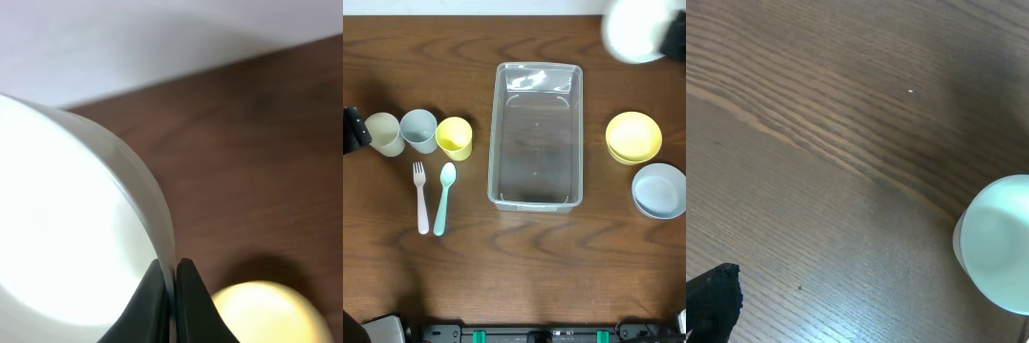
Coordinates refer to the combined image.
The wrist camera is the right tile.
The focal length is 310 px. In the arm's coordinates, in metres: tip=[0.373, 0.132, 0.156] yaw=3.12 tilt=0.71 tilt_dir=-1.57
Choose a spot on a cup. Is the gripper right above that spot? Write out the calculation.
Cup: at (1024, 241)
Spot straight below the gripper: (886, 262)
Offset right in the picture: about 0.113 m
Offset up in the picture: about 0.016 m
Picture right, in the arm's axes = (cos(yaw), sin(yaw)) = (cos(3.12), sin(3.12)) = (-1.000, 0.022)
Picture up, in the arm's axes = (-sin(yaw), cos(yaw)) = (-0.022, -1.000)
Move = offset right * picture right + offset up * picture up = 0.113 * (-1.000, 0.022) + 0.016 * (-0.022, -1.000) = (-0.113, -0.014) m
Target = tip + move = (0.373, 0.132) + (-0.113, -0.014) = (0.260, 0.118) m
Length of the move = sqrt((-0.113)^2 + (-0.014)^2) = 0.114 m
Lined up (within 0.02 m)? 0.114 >= 0.02, so no
